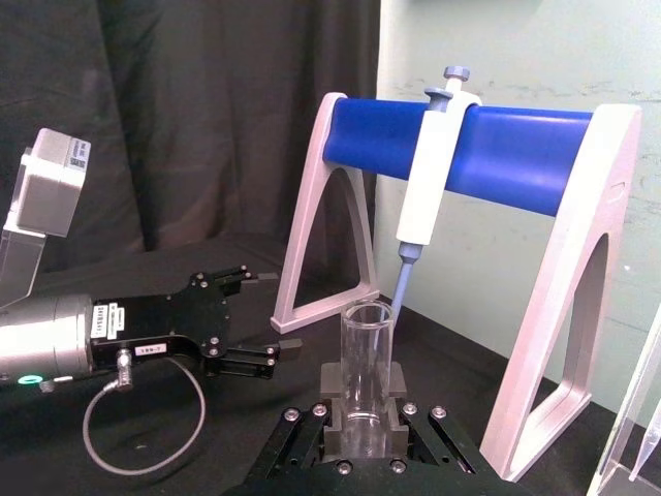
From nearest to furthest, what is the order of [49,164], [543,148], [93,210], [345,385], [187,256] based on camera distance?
1. [345,385]
2. [49,164]
3. [543,148]
4. [93,210]
5. [187,256]

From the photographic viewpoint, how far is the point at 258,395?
15.90 inches

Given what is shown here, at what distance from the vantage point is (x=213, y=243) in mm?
754

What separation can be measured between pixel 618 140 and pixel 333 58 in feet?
2.040

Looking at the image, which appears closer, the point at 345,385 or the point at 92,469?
the point at 345,385

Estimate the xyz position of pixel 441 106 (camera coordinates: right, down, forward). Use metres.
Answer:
(0.083, -0.105, 0.301)

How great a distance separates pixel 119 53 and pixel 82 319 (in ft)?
1.566

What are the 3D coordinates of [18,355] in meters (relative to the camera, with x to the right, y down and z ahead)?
(-0.199, 0.069, 0.257)

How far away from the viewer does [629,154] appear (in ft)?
0.827

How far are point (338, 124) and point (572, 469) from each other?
382 mm

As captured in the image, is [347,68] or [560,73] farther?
[347,68]

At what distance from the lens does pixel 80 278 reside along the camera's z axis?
619 mm

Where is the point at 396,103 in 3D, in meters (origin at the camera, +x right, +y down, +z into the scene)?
(0.063, -0.137, 0.384)

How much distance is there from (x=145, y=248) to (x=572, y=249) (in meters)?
0.661

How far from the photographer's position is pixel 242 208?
808mm

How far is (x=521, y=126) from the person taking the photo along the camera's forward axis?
0.939ft

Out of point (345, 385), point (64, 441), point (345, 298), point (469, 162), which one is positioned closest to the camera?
point (345, 385)

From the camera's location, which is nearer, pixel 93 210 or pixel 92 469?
pixel 92 469

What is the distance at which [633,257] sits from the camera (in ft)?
1.968

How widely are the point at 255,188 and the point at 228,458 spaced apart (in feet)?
1.822

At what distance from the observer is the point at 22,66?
52.3cm

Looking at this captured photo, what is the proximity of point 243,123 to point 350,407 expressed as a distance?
0.683 m

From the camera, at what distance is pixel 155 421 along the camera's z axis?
1.195 ft
